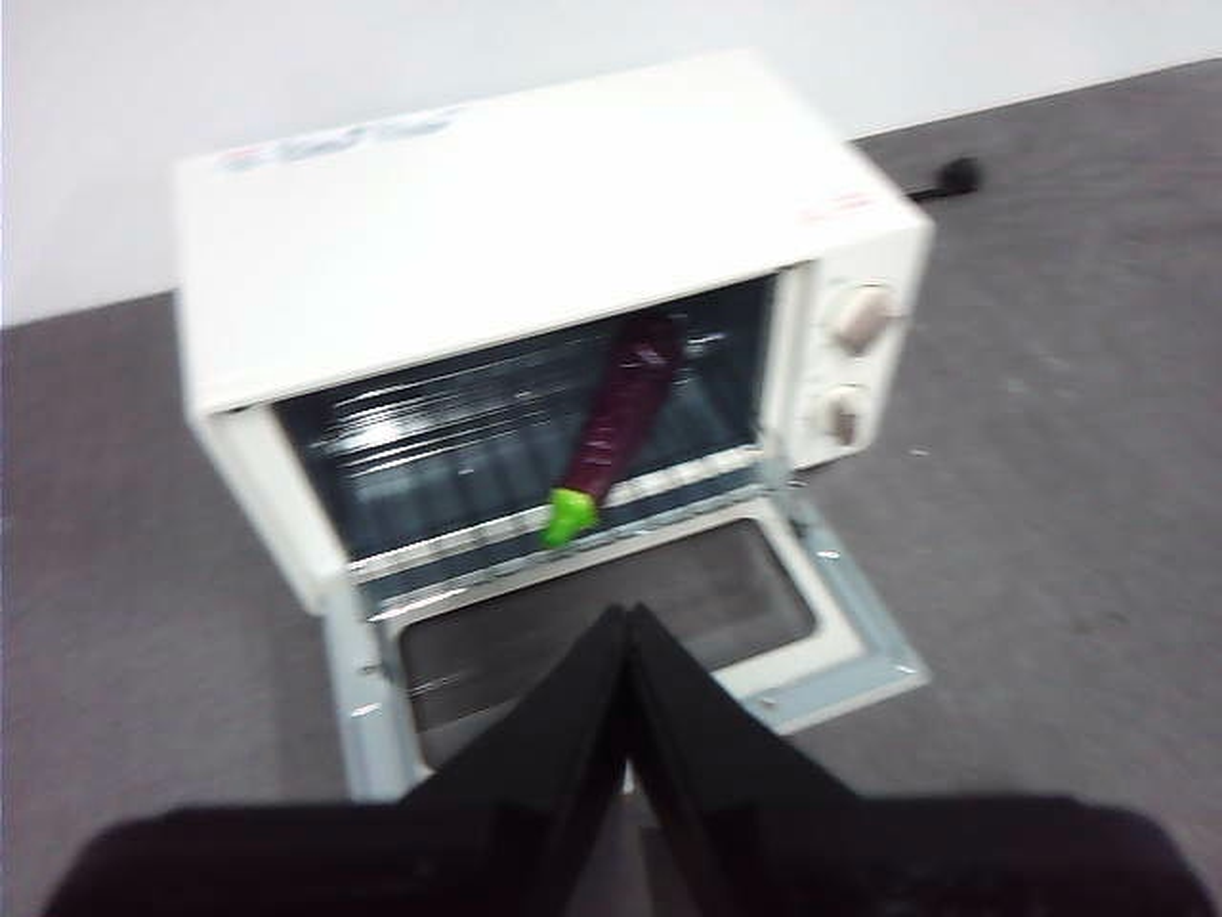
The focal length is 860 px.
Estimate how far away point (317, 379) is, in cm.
37.4
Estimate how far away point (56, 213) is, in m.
0.670
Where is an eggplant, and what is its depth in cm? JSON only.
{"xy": [646, 352], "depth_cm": 49.3}
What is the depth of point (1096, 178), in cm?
81.3
